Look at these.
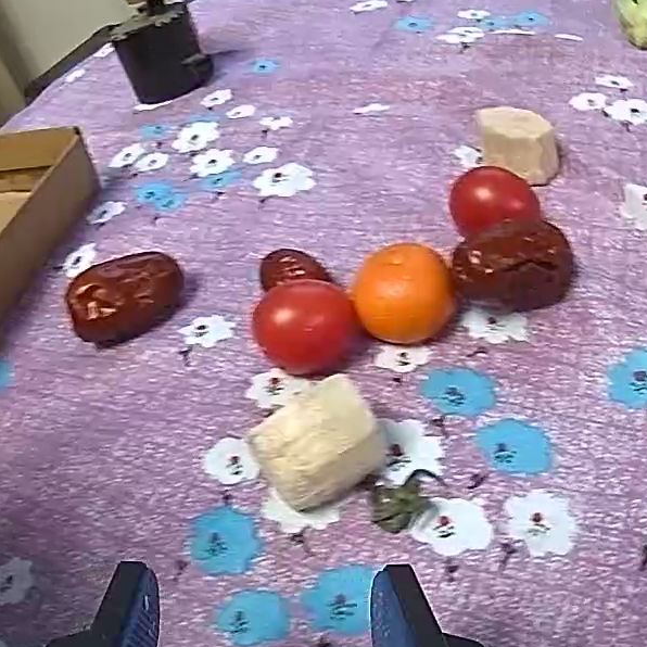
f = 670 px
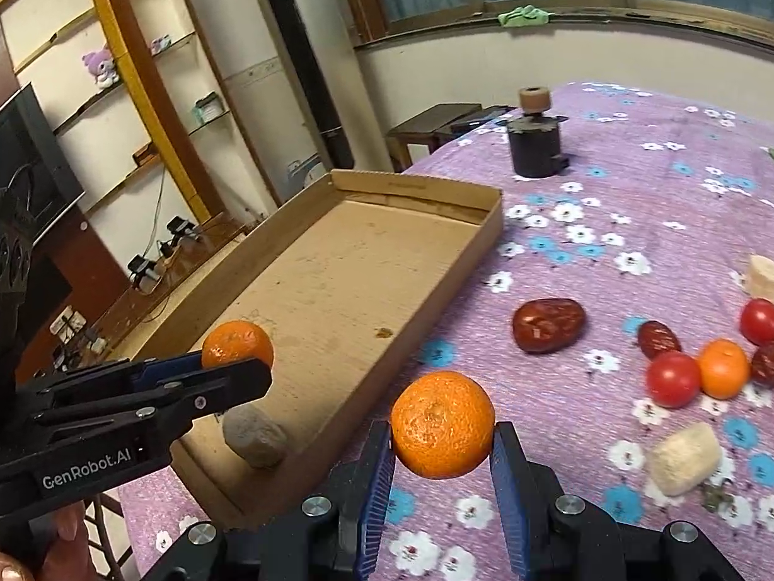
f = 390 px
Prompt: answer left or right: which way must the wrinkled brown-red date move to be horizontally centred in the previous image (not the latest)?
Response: right

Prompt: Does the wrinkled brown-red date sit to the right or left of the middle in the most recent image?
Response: right

